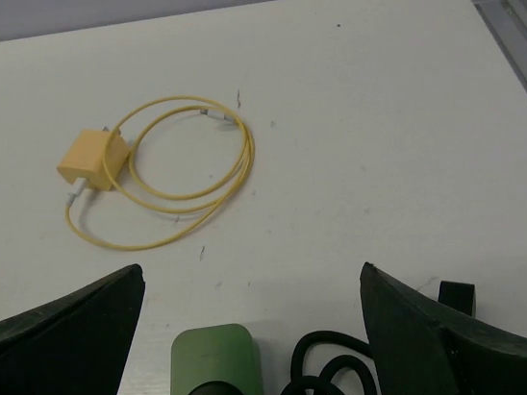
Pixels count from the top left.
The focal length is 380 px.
Is the yellow plug @ 83,160 at a smaller or larger distance from the camera than the green power strip @ 217,386? Say closer or farther. farther
Which side of the gripper jaws is the yellow plug @ 83,160 on in the image, right or left? left
Which way across the photo must the yellow plug @ 83,160 be dragged so that it reaches the green power strip @ 217,386? Answer right or left. right
Should the green power strip @ 217,386 go down or up in the frame in order to reach the yellow plug @ 83,160? up
